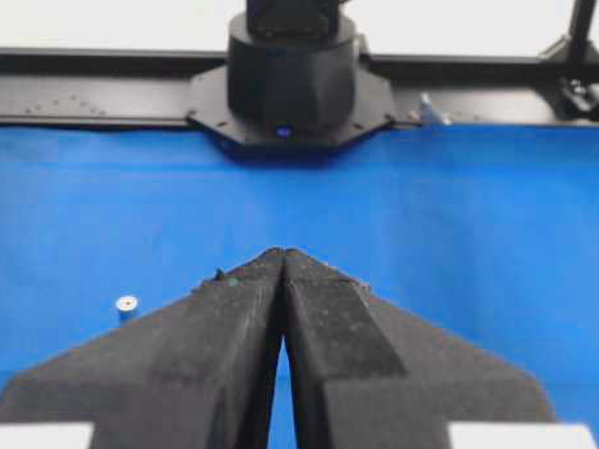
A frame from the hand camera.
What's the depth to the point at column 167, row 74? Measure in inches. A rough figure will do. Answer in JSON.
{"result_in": 34}
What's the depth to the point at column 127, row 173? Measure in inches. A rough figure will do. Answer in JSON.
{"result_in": 27}
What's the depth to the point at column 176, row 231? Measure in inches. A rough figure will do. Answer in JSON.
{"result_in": 25}
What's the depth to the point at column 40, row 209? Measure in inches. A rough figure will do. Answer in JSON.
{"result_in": 25}
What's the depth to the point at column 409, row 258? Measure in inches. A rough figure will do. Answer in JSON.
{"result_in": 24}
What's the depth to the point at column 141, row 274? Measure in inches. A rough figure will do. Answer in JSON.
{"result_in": 23}
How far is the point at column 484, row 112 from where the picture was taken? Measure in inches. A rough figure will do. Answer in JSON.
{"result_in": 32}
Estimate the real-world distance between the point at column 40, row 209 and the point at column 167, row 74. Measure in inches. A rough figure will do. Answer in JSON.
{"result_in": 11}
